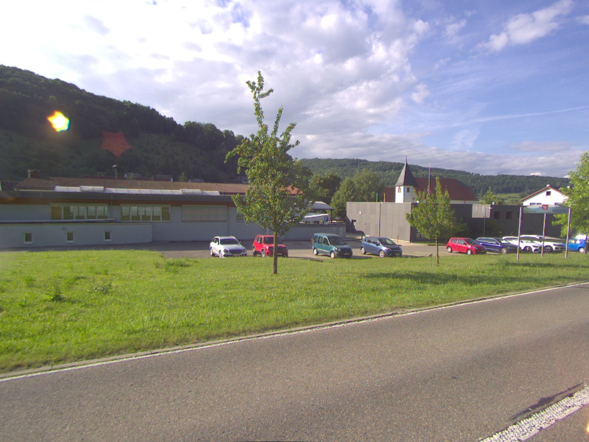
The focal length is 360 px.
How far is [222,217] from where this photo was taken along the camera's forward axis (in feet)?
131

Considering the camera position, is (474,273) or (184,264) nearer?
(474,273)

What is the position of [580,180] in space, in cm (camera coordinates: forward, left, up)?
(3002, -2256, 309)

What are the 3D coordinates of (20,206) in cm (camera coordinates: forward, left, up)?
(3176, 2500, 125)

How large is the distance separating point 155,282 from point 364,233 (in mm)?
46997

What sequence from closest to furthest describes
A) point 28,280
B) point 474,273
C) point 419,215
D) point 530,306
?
point 530,306
point 28,280
point 474,273
point 419,215

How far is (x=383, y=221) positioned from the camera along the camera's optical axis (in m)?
52.5

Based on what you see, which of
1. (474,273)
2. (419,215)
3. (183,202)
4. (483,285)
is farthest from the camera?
(183,202)

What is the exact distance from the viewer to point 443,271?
46.2 ft

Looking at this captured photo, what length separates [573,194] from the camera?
98.9ft

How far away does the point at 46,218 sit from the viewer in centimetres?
3197

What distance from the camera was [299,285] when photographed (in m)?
9.83

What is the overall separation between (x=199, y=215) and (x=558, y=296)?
34758 mm

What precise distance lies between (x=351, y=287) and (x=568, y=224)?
29087 millimetres

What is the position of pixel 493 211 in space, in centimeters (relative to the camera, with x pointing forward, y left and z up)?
(5733, -3043, 141)

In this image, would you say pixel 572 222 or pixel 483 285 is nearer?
pixel 483 285

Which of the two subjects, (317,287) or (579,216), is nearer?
(317,287)

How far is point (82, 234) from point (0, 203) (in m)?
7.42

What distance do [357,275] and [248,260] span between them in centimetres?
778

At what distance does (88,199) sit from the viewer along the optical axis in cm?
3414

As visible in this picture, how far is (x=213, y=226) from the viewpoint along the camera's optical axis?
39556 millimetres

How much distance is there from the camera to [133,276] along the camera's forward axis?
12241 mm

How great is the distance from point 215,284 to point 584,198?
3169 cm
